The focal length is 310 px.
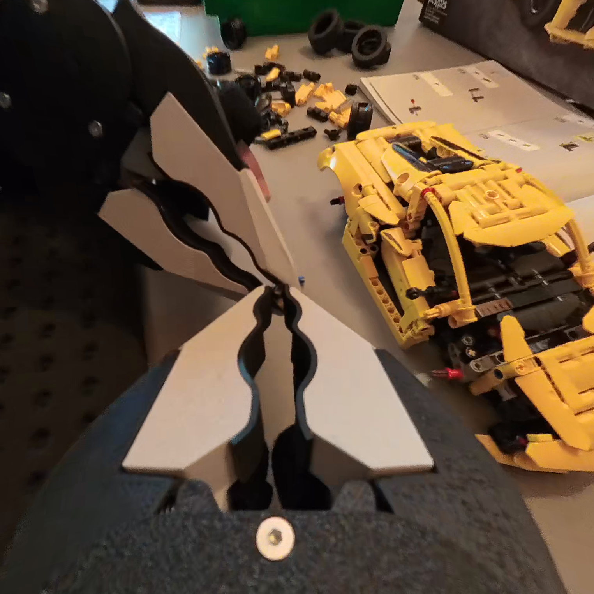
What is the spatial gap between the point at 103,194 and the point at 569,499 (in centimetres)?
27.9

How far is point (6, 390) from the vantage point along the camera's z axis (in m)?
0.16

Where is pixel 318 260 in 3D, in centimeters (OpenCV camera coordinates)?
(1.5, -2.7, 24.9)

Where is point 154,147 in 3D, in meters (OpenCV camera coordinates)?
(-0.062, -0.063, 0.137)

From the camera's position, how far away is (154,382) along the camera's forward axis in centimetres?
8.0

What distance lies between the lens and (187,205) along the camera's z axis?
176 mm

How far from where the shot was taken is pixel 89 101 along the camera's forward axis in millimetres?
131

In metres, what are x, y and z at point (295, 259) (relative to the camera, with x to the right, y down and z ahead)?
(-0.003, -0.028, 0.250)

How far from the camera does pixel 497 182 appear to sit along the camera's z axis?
20.3cm

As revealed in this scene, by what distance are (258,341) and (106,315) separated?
139 millimetres

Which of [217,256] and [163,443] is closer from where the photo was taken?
[163,443]

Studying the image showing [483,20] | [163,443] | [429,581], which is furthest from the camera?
[483,20]

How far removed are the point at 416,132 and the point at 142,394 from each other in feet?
0.90

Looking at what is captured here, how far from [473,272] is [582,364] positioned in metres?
0.07

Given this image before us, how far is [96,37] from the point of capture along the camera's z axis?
4.88 inches

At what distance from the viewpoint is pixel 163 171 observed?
5.52 inches

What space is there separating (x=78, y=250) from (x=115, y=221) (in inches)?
3.80

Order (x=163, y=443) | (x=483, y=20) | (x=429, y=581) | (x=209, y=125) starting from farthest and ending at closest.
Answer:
(x=483, y=20), (x=209, y=125), (x=163, y=443), (x=429, y=581)

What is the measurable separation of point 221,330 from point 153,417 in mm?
37

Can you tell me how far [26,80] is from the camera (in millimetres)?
131

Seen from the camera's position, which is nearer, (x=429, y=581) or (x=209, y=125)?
(x=429, y=581)

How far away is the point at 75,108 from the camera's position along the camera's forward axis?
133 millimetres
